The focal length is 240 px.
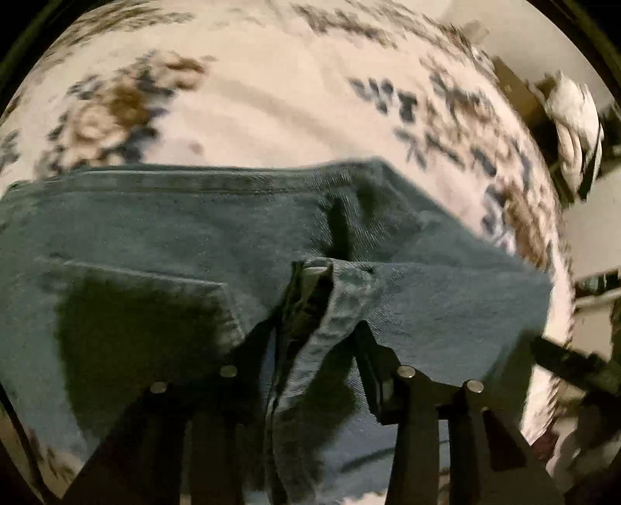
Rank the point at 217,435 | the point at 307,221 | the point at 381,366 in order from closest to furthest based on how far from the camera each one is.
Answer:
the point at 217,435 < the point at 381,366 < the point at 307,221

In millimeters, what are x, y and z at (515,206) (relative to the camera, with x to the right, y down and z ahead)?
(241, -67, 203)

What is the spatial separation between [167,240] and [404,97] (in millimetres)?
248

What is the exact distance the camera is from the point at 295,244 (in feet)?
0.498

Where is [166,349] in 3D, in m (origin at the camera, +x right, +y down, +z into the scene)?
(-0.087, 0.051, 0.114)

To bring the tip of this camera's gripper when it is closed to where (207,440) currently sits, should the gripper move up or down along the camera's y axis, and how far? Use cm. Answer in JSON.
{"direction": "down", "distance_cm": 2.0}

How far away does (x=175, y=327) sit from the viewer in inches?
4.62

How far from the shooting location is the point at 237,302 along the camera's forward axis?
133 millimetres

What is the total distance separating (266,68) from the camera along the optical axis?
0.495 ft

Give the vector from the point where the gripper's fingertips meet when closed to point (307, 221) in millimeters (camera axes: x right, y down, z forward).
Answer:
(-4, -62, 27)

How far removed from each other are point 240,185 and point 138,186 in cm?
7.3

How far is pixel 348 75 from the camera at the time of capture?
17.3cm

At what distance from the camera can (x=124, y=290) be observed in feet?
0.369

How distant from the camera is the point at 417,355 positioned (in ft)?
0.532

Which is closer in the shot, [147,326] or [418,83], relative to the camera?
[147,326]

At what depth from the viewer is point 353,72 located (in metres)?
0.176

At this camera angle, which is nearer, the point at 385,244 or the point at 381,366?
the point at 381,366

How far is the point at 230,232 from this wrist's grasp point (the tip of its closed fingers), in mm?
75

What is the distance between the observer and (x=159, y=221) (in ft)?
0.415

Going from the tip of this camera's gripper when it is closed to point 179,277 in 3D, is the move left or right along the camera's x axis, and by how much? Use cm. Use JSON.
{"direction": "left", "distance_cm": 8.0}

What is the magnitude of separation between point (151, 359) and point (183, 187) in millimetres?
110

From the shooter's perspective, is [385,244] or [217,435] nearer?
[217,435]

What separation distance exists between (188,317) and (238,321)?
3.0 centimetres

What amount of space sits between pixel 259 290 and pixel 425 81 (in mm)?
309

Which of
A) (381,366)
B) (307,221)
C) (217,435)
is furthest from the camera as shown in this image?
(307,221)

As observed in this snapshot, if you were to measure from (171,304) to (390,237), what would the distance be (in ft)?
0.510

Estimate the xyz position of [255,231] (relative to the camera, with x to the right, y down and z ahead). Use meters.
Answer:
(-0.037, -0.020, 0.147)
